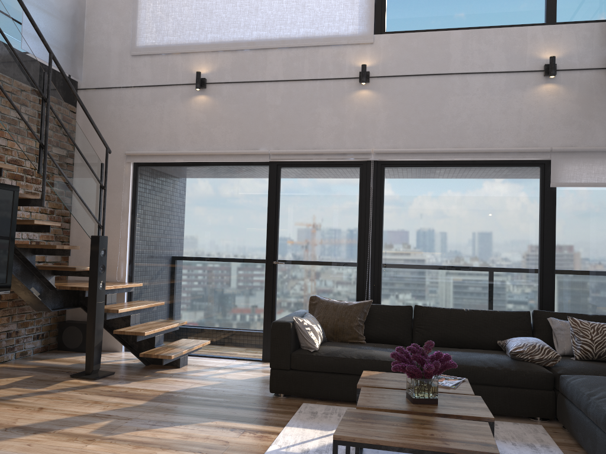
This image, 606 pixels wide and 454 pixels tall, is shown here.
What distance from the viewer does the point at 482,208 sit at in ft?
16.4

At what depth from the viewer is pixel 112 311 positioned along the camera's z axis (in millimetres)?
4677

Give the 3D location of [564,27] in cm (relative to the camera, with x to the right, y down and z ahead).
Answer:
(241, -191, 483)

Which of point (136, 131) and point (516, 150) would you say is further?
point (136, 131)

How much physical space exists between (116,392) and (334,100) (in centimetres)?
332

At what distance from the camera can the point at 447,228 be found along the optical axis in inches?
199

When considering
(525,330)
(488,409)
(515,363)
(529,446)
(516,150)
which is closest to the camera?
(488,409)

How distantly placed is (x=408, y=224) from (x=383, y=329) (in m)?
1.15

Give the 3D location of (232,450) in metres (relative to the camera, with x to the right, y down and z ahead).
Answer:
(-0.39, 1.19, 2.90)

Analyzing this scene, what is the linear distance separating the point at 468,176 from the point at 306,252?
5.71 feet

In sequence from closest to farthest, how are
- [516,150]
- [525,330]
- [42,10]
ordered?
[525,330]
[516,150]
[42,10]

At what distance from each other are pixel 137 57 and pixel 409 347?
15.0ft

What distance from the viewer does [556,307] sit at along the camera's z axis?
481cm

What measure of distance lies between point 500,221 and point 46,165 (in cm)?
394

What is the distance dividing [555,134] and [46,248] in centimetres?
463

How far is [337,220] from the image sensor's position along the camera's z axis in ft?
17.3

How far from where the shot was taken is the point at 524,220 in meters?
4.91

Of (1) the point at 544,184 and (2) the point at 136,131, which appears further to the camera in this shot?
(2) the point at 136,131

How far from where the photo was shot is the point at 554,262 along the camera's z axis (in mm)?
4816

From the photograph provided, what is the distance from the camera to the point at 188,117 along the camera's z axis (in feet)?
18.3

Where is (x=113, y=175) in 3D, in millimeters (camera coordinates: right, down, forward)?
(-2066, -646, 5717)

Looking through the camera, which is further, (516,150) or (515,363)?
(516,150)

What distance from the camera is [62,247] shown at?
14.1ft
